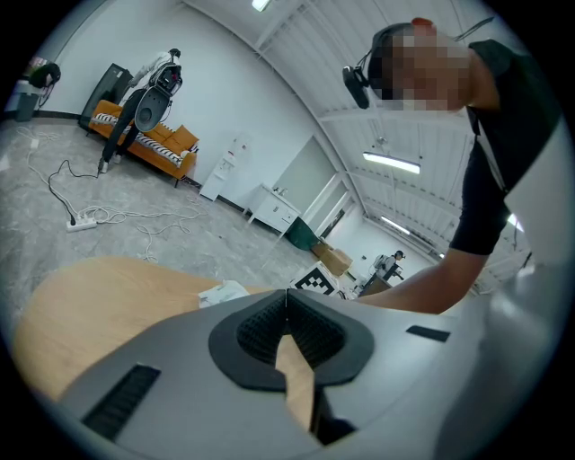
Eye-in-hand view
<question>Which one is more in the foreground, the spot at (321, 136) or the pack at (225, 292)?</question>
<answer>The pack at (225, 292)</answer>
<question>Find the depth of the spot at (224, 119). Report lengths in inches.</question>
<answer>76.3 inches</answer>
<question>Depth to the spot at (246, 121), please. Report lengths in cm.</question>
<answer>213.2 centimetres</answer>
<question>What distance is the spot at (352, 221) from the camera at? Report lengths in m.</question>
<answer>4.996 metres</answer>
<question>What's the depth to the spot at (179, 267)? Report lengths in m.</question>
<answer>0.762 metres</answer>
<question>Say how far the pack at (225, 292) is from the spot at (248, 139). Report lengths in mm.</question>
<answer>2507 millimetres</answer>
